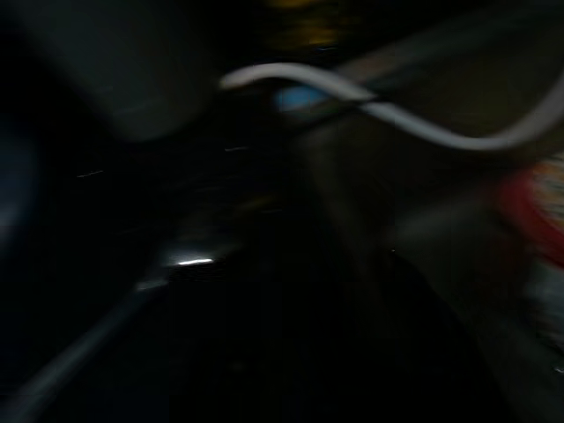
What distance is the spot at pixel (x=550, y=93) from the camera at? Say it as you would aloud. Thirty-two centimetres.
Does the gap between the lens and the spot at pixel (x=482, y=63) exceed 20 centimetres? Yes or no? Yes.
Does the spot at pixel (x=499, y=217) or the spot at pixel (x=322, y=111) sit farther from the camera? The spot at pixel (x=499, y=217).
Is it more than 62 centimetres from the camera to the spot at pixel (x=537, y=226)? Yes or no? No.
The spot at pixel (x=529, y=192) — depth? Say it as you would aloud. Thirty-six centimetres.
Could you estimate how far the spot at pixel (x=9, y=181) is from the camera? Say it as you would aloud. Twenty-six centimetres.
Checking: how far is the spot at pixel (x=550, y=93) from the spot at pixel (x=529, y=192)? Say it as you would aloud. Ten centimetres.
